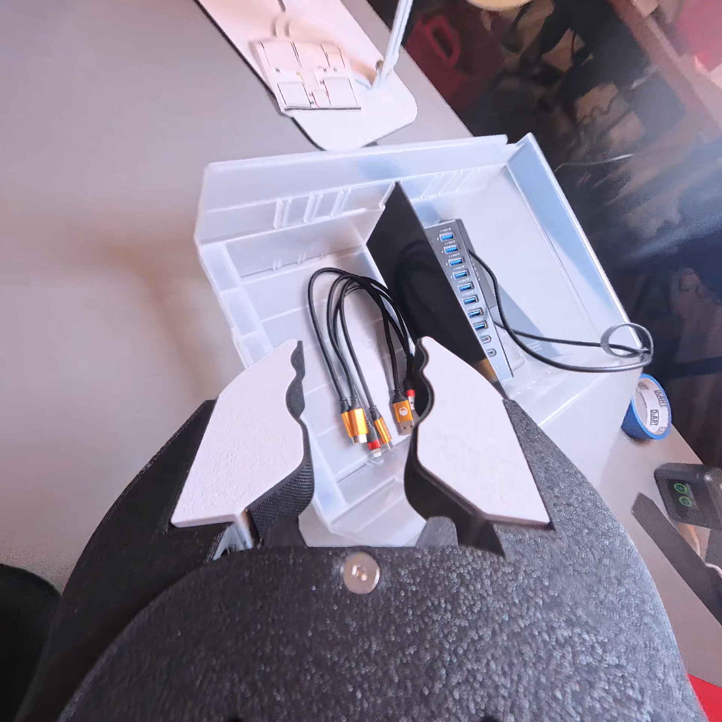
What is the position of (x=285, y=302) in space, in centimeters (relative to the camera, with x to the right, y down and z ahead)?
(-6.5, -5.0, 25.9)

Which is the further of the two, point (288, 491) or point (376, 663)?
point (288, 491)

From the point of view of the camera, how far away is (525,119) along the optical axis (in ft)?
5.594

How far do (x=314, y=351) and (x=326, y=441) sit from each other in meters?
0.075

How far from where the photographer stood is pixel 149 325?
219 millimetres

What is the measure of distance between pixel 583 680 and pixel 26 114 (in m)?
0.392

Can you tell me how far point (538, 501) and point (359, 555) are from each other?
4.0 centimetres

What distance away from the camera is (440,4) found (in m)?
1.281

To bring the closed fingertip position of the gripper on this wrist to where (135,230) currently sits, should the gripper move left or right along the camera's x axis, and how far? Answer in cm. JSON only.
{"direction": "left", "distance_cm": 17.0}

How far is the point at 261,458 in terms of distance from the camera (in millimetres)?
74

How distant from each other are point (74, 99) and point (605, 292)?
45.7cm

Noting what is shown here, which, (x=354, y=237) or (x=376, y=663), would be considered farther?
(x=354, y=237)

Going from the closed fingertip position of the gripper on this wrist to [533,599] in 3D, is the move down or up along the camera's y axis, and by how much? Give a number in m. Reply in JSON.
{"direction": "down", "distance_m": 0.045}

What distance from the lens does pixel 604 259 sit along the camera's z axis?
167.3cm

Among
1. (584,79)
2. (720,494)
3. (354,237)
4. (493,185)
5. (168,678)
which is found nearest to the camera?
(168,678)

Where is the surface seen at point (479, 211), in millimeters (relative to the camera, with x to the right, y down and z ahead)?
(132, -165, 336)

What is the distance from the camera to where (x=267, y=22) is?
0.312 metres

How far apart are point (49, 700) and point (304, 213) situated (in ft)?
0.762

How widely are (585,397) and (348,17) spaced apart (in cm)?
53.8

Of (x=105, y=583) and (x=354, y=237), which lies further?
(x=354, y=237)

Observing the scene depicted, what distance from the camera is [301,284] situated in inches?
10.58

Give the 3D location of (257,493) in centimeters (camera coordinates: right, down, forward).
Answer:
(-2.3, 2.9, 6.6)

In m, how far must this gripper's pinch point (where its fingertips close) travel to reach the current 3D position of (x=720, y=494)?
0.560

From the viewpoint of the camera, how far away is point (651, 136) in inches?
47.83

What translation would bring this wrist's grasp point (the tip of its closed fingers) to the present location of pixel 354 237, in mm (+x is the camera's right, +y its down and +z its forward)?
(-6, -105, 133)

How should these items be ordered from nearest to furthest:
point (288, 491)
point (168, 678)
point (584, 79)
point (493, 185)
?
point (168, 678)
point (288, 491)
point (493, 185)
point (584, 79)

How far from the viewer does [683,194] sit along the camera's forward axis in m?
1.326
